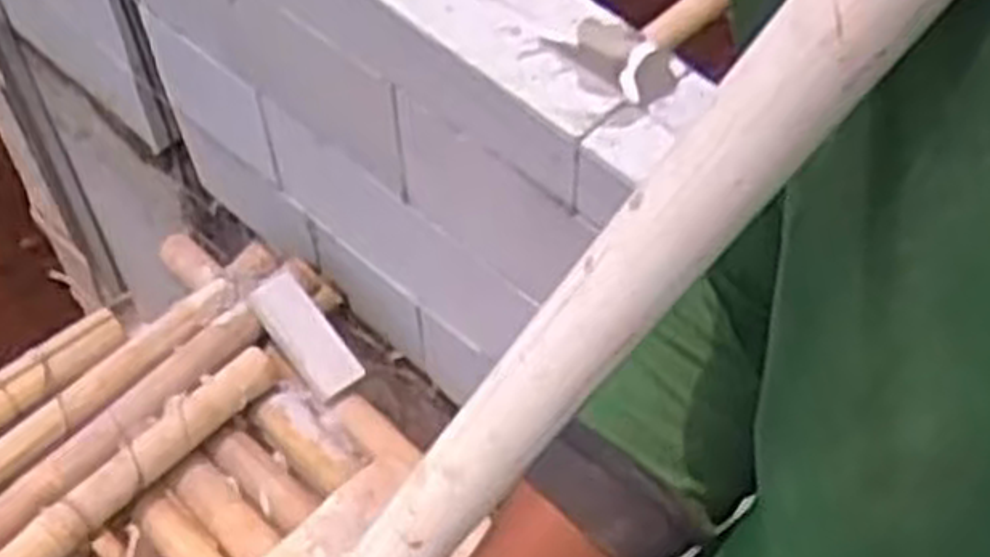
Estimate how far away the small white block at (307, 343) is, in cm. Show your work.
Endpoints: (261, 278), (345, 395)
Real span ≈ 21.5 cm
Span in the image = √((345 − 261)² + (395 − 278)²) = 144 px
Focal length ≈ 1240 px
Distance = focal length × real span ÷ span in the image = 1240 × 21.5 ÷ 144 = 185.1 cm
